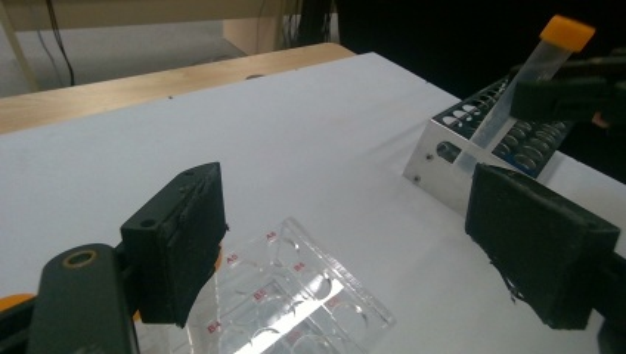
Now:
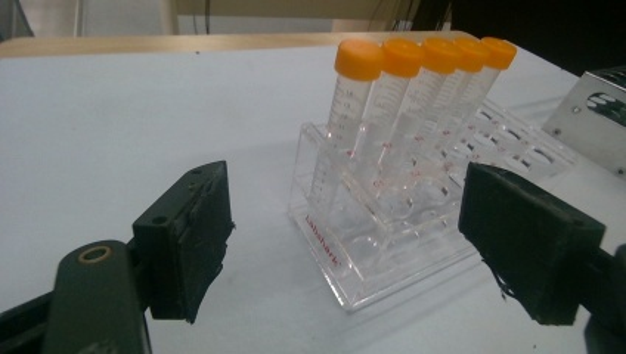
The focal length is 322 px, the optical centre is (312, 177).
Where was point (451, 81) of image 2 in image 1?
hidden
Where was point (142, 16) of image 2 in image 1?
out of view
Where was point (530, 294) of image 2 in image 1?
on the gripper
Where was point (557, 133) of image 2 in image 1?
[417, 180]
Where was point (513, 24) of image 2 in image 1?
[392, 17]
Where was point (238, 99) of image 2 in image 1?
out of view
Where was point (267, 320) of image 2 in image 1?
out of view
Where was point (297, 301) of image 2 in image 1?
out of view
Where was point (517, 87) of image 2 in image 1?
[381, 117]
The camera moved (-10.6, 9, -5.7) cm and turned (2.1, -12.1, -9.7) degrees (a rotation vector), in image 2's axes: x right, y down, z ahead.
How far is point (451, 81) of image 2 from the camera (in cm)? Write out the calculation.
Same point in image 1: hidden, so can't triangulate
Estimated depth ≈ 17.8 cm
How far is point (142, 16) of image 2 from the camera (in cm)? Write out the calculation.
Same point in image 1: out of view, so can't triangulate
Estimated depth ≈ 216.7 cm
